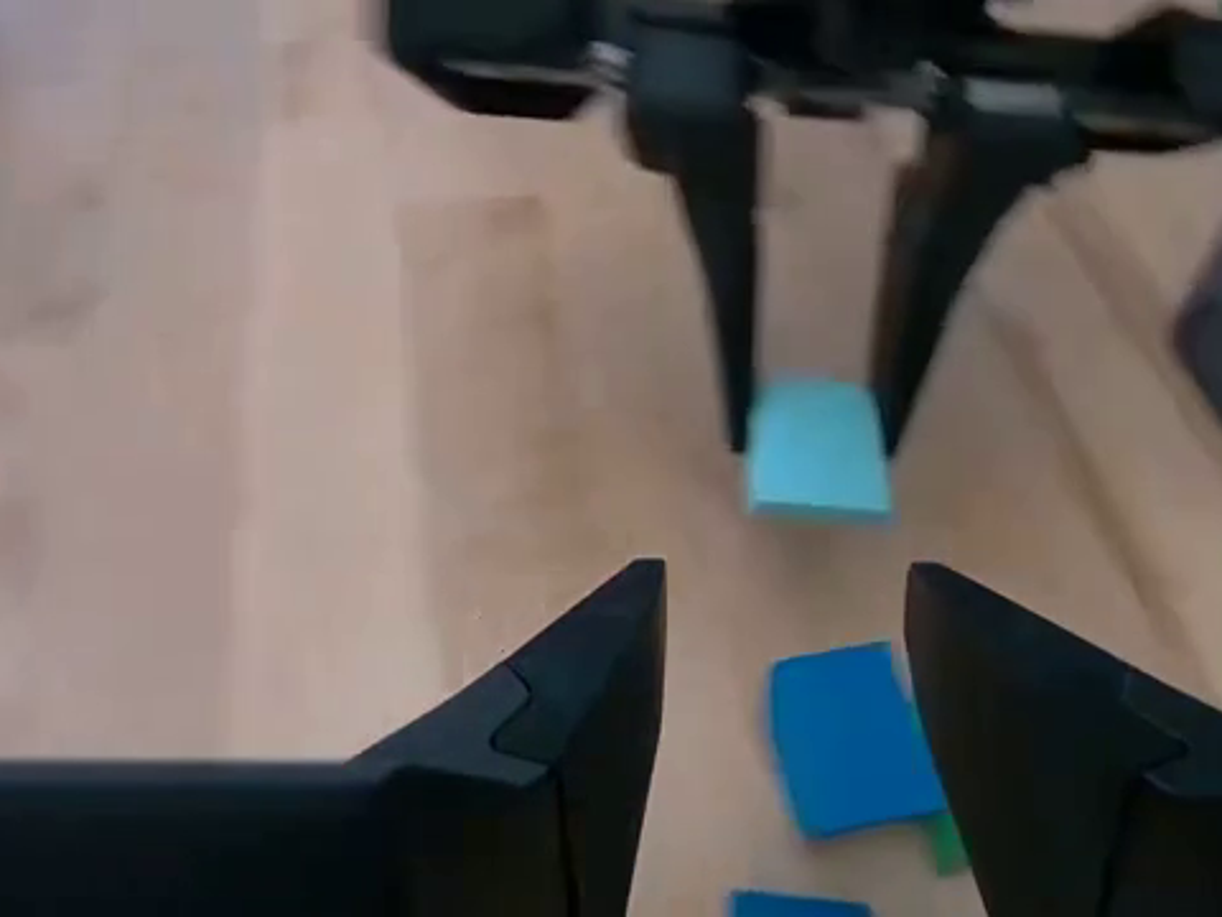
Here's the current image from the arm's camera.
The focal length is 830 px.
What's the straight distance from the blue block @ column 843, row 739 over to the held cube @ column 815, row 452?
6.3 cm
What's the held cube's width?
3.0 cm
